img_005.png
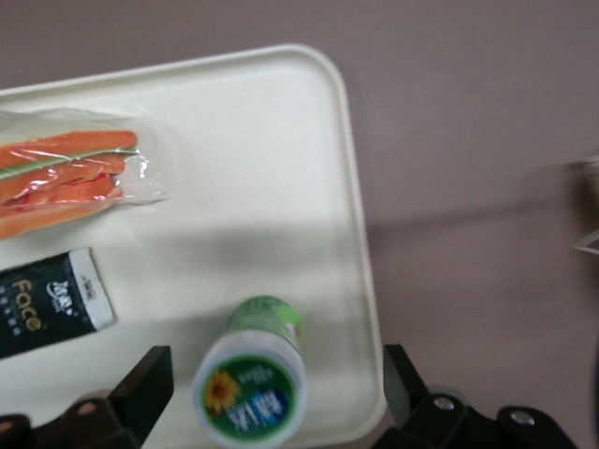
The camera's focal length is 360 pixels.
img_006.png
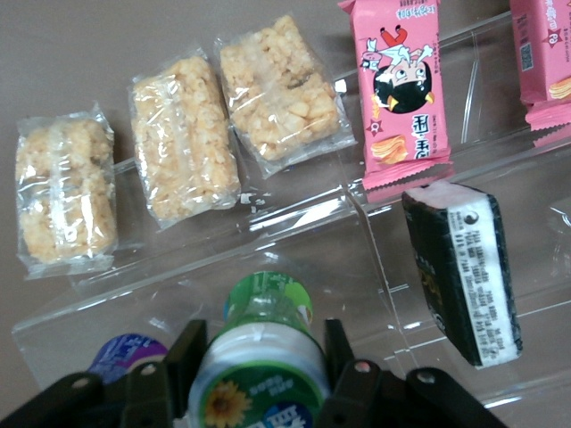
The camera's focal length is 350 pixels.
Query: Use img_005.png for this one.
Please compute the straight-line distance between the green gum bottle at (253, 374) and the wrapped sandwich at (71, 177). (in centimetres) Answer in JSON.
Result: {"answer_cm": 14.3}
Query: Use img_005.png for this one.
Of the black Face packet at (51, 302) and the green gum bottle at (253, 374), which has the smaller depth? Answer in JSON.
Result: {"answer": "green gum bottle"}
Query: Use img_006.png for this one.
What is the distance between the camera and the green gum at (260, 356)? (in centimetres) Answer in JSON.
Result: {"answer_cm": 11.6}
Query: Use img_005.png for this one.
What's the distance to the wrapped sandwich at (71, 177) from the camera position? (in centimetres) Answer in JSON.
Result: {"answer_cm": 19.4}
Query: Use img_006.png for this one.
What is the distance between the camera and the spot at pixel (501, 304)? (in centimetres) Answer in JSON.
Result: {"answer_cm": 14.0}
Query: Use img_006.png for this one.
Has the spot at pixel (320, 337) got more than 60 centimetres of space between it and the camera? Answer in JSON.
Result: {"answer": false}
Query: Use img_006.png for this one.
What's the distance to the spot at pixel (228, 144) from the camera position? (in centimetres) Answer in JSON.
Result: {"answer_cm": 24.0}
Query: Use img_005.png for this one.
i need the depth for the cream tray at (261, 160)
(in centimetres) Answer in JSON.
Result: {"answer_cm": 23.9}
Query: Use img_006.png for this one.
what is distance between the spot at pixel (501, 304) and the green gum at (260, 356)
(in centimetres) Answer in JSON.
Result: {"answer_cm": 10.1}
